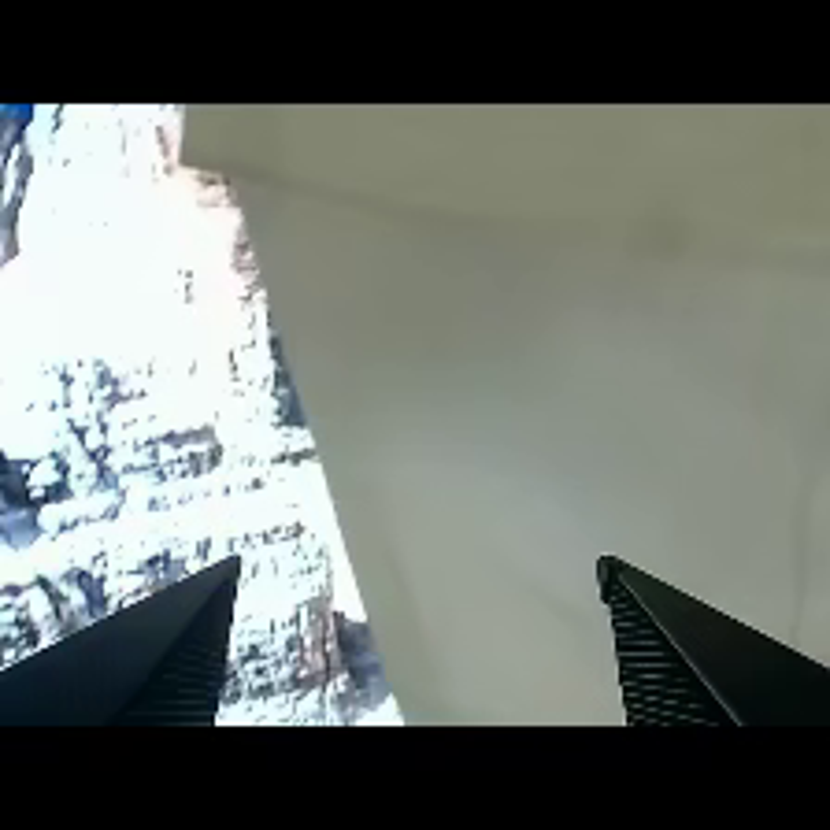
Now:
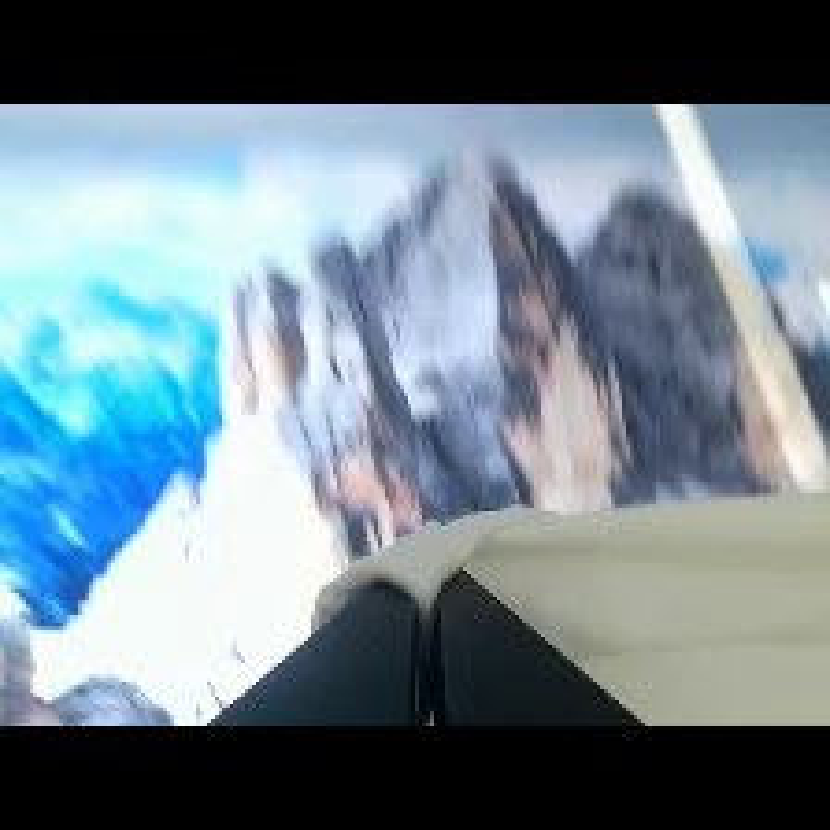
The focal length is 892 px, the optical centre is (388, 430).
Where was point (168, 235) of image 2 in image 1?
out of view
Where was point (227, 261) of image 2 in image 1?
out of view
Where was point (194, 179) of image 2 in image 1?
out of view
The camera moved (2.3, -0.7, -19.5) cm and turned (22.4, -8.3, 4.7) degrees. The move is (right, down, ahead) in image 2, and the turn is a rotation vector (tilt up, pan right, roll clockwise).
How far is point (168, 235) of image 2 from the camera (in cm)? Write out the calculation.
In image 1: out of view, so can't triangulate
Estimated depth ≈ 58.5 cm
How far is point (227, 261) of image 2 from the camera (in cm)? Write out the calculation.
In image 1: out of view, so can't triangulate
Estimated depth ≈ 58.8 cm
